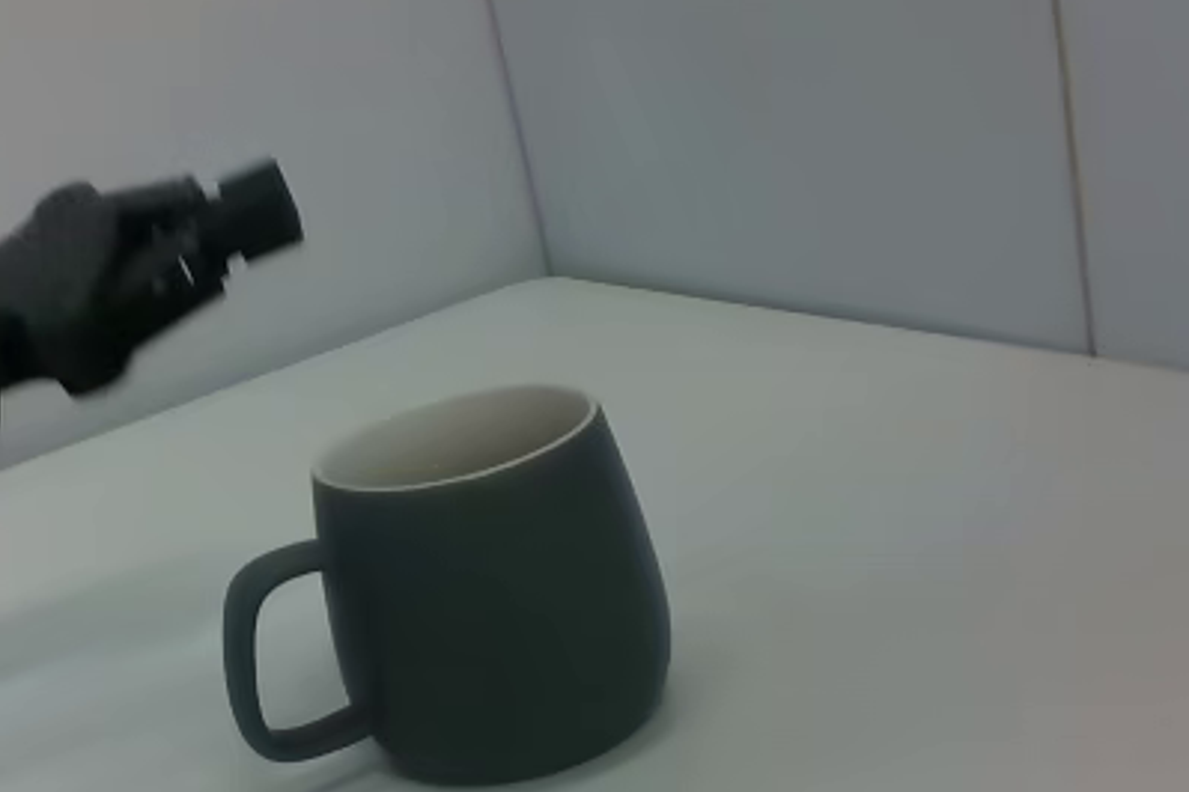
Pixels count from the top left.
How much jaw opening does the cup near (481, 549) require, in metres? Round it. Approximately 0.12 metres
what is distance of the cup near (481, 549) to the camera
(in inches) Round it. Approximately 18 inches
